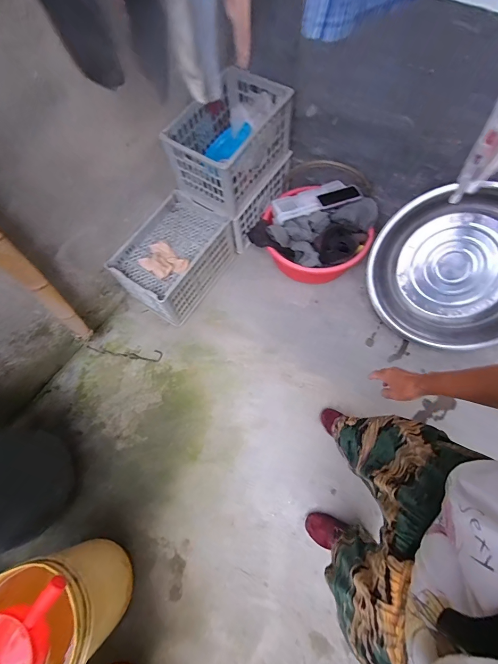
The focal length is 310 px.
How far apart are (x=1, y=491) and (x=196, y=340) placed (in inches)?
30.73

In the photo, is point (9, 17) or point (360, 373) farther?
point (360, 373)

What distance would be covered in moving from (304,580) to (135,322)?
1.14 metres

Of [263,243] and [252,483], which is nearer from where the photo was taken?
[252,483]

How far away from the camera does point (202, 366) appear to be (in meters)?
1.28

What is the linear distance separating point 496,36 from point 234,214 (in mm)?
856

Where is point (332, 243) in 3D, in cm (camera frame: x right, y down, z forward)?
(33.0, -34.9, 124.5)

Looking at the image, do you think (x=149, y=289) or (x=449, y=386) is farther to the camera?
(x=149, y=289)

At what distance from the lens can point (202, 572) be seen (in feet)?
3.37

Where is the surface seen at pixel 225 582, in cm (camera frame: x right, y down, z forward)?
(-7.7, 81.3, 101.9)

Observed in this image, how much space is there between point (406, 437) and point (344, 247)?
0.90 meters

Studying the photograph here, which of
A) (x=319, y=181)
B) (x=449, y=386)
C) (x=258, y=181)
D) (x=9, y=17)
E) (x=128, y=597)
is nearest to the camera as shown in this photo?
(x=449, y=386)

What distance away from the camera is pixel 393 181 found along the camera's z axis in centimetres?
120.7

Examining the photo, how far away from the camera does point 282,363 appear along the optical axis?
4.233ft

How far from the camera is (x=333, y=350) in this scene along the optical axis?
1.30 meters

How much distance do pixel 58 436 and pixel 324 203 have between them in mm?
1311

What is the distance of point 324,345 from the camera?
4.293 feet

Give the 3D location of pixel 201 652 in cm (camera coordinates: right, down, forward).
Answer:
(-14.5, 97.3, 95.3)

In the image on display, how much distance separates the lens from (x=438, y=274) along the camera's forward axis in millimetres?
1232

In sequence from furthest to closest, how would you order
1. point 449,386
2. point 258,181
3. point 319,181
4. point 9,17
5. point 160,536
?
point 319,181 → point 258,181 → point 160,536 → point 9,17 → point 449,386

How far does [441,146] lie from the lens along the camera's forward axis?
105.3 centimetres

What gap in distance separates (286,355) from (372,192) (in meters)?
0.75

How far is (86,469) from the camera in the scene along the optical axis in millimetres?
1128
